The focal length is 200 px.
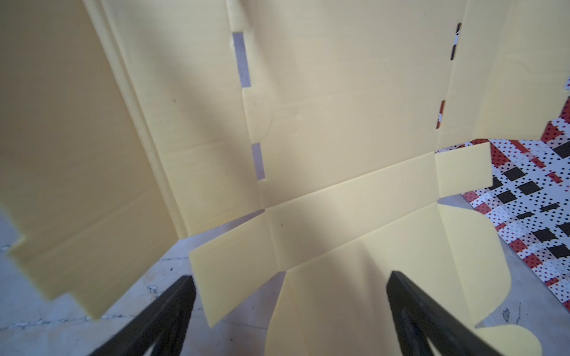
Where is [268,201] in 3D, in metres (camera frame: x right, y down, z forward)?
(-0.012, 0.015, 0.116)

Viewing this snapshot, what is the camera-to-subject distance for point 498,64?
148 millimetres

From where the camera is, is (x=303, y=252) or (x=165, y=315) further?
(x=303, y=252)

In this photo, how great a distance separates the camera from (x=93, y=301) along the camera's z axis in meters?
0.066

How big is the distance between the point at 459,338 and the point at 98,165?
0.408 feet

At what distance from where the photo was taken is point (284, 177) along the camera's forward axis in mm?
116

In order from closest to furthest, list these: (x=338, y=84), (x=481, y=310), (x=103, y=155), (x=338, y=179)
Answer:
(x=103, y=155) → (x=338, y=84) → (x=338, y=179) → (x=481, y=310)

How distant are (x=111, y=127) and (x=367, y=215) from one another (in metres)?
0.145

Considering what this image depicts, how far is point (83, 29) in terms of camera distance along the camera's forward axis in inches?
2.37

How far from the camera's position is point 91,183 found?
0.064m

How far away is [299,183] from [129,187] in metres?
0.080

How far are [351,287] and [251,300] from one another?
0.073 m

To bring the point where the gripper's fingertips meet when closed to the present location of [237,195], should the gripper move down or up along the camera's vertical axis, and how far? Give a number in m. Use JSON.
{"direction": "up", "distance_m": 0.040}

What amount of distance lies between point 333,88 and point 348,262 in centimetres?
10.6

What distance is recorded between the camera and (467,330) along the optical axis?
64 millimetres

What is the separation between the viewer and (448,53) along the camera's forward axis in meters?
0.131

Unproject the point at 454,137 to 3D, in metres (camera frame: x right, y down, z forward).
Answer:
(0.134, -0.028, 0.162)

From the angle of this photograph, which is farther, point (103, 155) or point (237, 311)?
point (237, 311)

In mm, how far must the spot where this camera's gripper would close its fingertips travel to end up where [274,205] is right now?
41

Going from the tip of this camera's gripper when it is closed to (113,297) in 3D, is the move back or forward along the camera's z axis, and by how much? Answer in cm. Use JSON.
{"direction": "back", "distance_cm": 2.2}

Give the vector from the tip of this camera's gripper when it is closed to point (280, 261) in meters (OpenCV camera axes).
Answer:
(-0.004, 0.000, 0.029)

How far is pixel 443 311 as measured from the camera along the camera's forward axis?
71 millimetres

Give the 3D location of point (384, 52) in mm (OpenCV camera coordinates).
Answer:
(55, -65, 114)

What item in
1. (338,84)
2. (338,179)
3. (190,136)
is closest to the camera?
(190,136)

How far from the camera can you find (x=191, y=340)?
0.124m

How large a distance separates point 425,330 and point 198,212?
0.103m

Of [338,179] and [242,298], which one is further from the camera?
[338,179]
